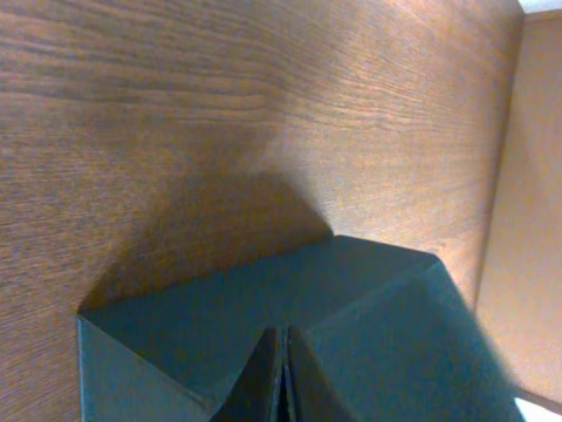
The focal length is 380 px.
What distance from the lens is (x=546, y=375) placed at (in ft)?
2.714

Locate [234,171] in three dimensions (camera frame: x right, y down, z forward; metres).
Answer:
(-0.026, -0.022, 0.214)

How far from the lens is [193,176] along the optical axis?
0.193 meters

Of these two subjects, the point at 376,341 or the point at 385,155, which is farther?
the point at 385,155

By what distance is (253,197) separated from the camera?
0.230 metres

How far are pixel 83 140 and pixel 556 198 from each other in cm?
89.4

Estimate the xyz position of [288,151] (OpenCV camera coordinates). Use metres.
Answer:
(0.005, -0.038, 0.247)

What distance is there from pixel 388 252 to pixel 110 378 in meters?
0.187

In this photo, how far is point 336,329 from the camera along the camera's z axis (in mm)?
166

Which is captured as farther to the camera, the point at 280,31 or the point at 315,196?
the point at 315,196

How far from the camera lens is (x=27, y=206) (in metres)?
0.139

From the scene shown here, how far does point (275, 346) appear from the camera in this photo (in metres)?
0.079

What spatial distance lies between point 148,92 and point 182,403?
0.411 ft

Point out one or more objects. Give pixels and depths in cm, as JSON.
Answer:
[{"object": "container", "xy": [264, 298], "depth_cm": 18.5}]

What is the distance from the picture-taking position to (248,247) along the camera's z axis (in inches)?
9.19

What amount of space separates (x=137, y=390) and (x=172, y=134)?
0.110 m

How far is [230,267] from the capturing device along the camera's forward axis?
22.2cm

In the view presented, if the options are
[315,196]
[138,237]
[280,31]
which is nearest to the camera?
[138,237]
